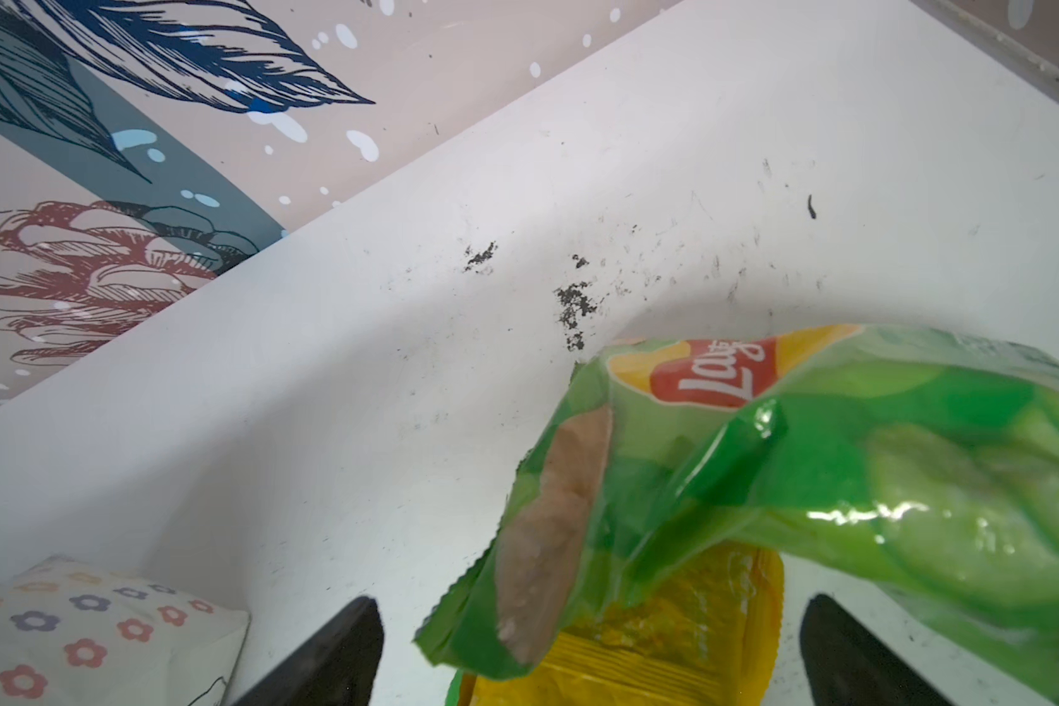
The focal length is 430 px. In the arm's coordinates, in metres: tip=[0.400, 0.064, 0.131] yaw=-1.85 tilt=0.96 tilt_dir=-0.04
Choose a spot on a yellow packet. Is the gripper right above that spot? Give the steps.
Yellow packet: at (651, 681)
Where the gripper would land: (655, 611)
Offset right in the picture ≈ -0.001 m
Offset up in the picture ≈ -0.020 m
Picture right, in the arm's axes = (cos(yaw), sin(yaw)) = (cos(-1.85), sin(-1.85)) = (-0.276, -0.961)
Picture up, in the arm's axes = (-sin(yaw), cos(yaw)) = (0.961, -0.276)
Move = offset right × picture right + offset up × picture up = -0.001 × (-0.276, -0.961) + (-0.020) × (0.961, -0.276) = (-0.019, 0.006) m
Target = tip + move = (0.400, 0.064) + (-0.019, 0.006) = (0.381, 0.070) m
Length of the move = √((-0.019)² + 0.006²) = 0.01992 m
Lined up (within 0.02 m)? 0.01992 < 0.02, so yes
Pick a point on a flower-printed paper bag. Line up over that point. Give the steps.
Flower-printed paper bag: at (112, 654)
Where the gripper would land: (655, 611)
Offset right in the picture ≈ -0.253 m
Offset up in the picture ≈ -0.022 m
Picture right, in the arm's axes = (cos(yaw), sin(yaw)) = (cos(-1.85), sin(-1.85)) = (-0.276, -0.961)
Picture up, in the arm's axes = (-sin(yaw), cos(yaw)) = (0.961, -0.276)
Move = offset right × picture right + offset up × picture up = -0.253 × (-0.276, -0.961) + (-0.022) × (0.961, -0.276) = (0.049, 0.249) m
Target = tip + move = (0.400, 0.064) + (0.049, 0.249) = (0.449, 0.313) m
Length of the move = √(0.049² + 0.249²) = 0.254 m
Lined up before moving (within 0.02 m)? 0.254 ≥ 0.02, so no
